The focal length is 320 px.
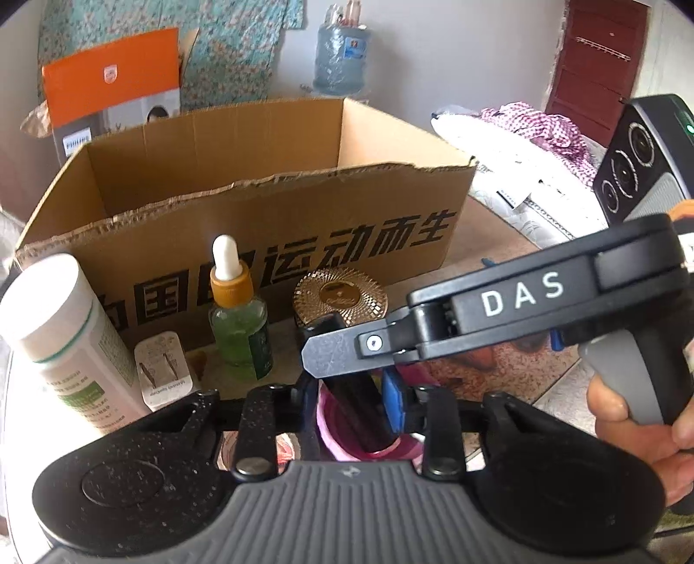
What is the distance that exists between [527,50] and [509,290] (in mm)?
3015

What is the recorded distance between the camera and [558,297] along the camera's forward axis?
0.064 meters

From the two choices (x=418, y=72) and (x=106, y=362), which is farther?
(x=418, y=72)

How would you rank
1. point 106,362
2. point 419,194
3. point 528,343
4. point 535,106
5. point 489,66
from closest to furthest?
1. point 106,362
2. point 419,194
3. point 528,343
4. point 489,66
5. point 535,106

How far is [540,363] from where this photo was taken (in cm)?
23.7

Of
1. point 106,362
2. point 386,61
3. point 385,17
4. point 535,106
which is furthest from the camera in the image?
point 535,106

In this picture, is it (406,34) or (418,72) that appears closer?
(406,34)

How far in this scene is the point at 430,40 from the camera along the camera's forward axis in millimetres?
1542

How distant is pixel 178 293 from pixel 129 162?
0.225 meters

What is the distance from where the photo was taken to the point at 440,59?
166.5 cm

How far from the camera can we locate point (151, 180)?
302mm

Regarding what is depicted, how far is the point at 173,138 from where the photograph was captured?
287 mm

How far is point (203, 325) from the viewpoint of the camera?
0.666 feet

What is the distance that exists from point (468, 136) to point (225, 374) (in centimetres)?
65.7

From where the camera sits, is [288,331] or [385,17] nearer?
[288,331]

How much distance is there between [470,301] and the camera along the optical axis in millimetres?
78

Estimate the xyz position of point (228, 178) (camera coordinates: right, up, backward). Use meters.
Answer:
(-0.146, 0.142, -0.355)

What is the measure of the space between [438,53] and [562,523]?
2.332 metres

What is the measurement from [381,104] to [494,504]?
83.62 inches

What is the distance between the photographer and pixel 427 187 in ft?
0.709

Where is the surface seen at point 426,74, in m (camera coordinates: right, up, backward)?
(0.505, 1.446, -1.719)

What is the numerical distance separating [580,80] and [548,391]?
3.197 meters

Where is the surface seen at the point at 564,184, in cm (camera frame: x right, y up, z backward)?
(36.7, 19.0, -44.0)
